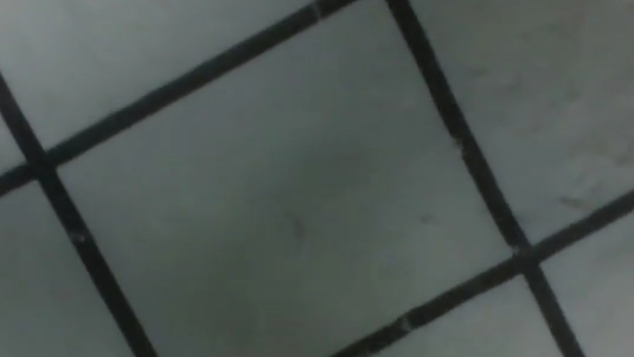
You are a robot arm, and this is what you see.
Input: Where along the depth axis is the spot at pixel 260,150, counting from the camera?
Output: About 5.2 in
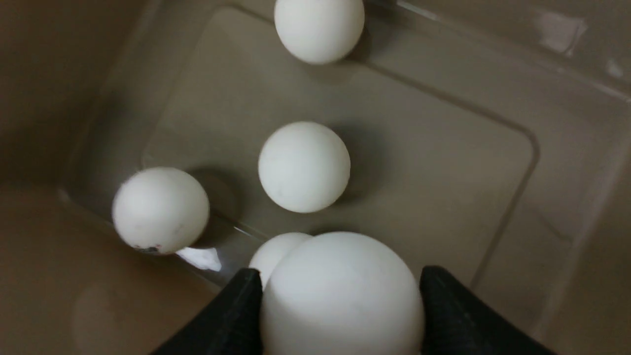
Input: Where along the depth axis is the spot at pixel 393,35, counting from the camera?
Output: About 9.5 in
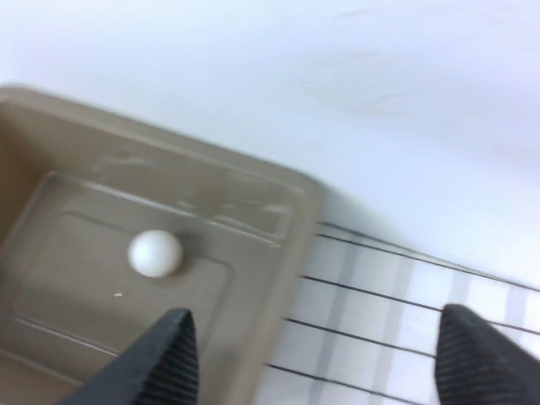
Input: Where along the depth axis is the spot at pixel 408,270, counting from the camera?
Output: About 15.4 in
